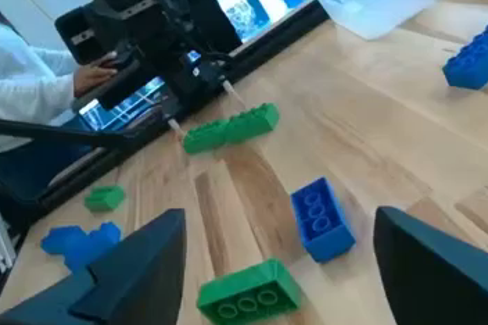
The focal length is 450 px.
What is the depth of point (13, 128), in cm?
70.5
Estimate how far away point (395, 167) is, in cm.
35.8
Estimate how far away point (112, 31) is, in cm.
51.0
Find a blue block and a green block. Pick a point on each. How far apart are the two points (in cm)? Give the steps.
Blue block: pixel (325, 232), depth ≈ 31.0 cm
Green block: pixel (251, 295), depth ≈ 29.8 cm
Offset across the image ≈ 6.4 cm
Depth offset = 31.0 − 29.8 = 1.2 cm
Distance = √(offset across the image² + depth offset²) = √(6.4² + 1.2²) = 6.5 cm
